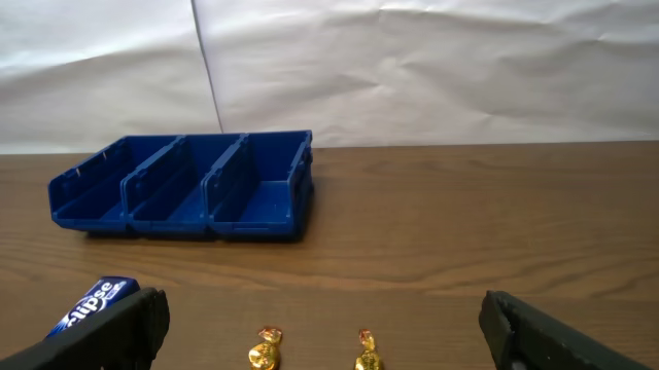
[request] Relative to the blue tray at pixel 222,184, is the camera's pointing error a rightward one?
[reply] yes
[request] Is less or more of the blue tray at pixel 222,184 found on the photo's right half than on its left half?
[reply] less
